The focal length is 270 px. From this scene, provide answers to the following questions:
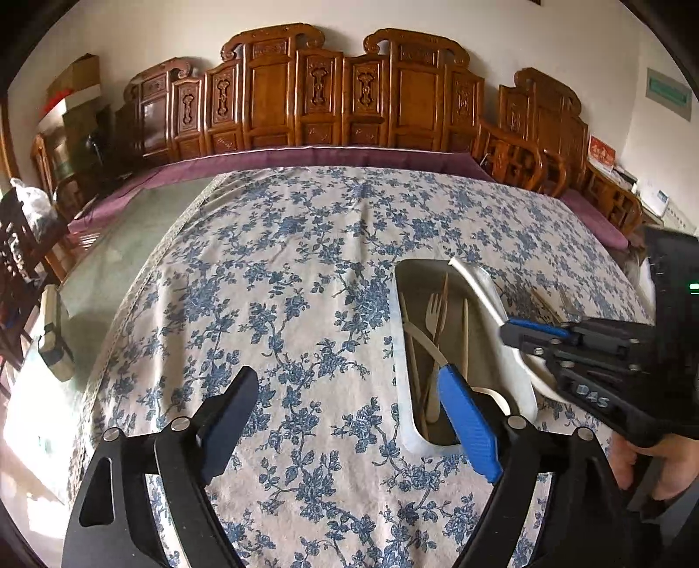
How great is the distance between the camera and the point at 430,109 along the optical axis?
1015 millimetres

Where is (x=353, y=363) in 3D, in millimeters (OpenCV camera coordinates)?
(5, 68, 274)

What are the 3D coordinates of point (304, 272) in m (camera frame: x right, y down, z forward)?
(-0.061, -0.034, 0.363)

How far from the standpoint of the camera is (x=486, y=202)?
54.9 cm

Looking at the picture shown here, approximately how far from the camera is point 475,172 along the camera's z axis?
974 mm

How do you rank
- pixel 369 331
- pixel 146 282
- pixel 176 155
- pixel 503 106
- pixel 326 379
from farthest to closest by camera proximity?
pixel 176 155 → pixel 503 106 → pixel 146 282 → pixel 369 331 → pixel 326 379

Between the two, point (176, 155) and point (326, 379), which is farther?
point (176, 155)

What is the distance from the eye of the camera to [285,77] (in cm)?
92.4

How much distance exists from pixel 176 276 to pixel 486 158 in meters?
1.27

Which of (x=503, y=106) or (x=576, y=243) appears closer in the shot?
(x=576, y=243)

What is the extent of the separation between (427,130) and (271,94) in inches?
30.56

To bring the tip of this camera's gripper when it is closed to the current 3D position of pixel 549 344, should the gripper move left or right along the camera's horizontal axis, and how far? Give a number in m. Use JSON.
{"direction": "right", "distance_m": 0.131}

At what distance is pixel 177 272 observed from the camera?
1.160ft

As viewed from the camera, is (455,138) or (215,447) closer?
(215,447)

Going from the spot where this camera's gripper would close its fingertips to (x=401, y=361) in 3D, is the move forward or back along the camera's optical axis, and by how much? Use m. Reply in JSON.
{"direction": "forward", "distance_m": 0.094}

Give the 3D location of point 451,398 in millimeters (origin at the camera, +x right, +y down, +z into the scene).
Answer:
(43, 43, 102)

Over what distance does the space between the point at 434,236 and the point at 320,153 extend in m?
0.82

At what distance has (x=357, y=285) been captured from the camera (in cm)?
34.9

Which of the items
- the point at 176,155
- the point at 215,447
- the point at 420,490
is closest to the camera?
the point at 215,447

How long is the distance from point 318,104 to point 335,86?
0.12 m

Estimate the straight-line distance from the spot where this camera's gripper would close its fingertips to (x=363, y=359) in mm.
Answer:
151

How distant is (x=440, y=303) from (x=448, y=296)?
3.2cm

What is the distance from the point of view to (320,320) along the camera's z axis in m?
0.31

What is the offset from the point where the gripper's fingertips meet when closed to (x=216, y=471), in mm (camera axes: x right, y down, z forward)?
(-43, 22, -64)

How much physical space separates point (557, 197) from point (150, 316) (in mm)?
1199

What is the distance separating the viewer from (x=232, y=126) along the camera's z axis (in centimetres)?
104.6

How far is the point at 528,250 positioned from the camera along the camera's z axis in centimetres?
43.0
